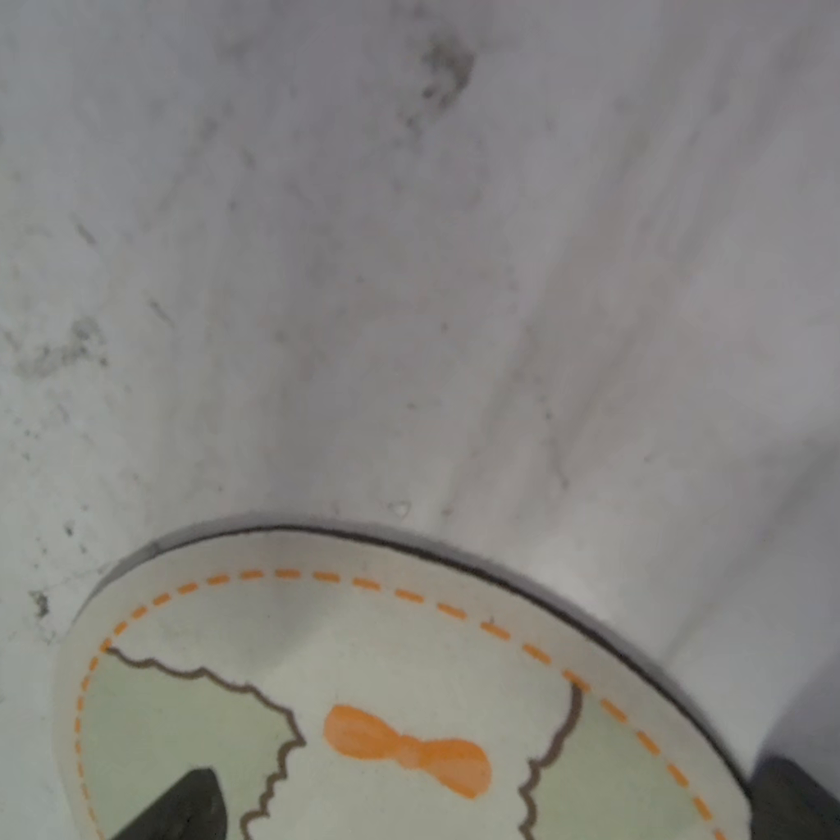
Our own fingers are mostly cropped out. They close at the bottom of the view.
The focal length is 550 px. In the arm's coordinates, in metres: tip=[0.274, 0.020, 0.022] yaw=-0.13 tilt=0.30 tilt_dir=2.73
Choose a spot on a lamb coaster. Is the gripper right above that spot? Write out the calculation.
Lamb coaster: at (429, 810)
Where the gripper would land: (500, 755)
Error right in the image ≈ -0.015 m
Error up in the image ≈ -0.019 m
Image right, in the arm's axes = (cos(yaw), sin(yaw)) = (cos(-0.13), sin(-0.13)) = (0.992, -0.130)
Image up, in the arm's axes = (-sin(yaw), cos(yaw)) = (0.130, 0.992)
Move = error right × image right + error up × image up = -0.015 × (0.992, -0.130) + (-0.019) × (0.130, 0.992) = (-0.017, -0.017) m
New position = tip + move = (0.274, 0.020) + (-0.017, -0.017) = (0.257, 0.003) m
Length of the move = √((-0.017)² + (-0.017)²) = 0.024 m
Lined up (within 0.02 m)? 0.024 ≥ 0.02, so no
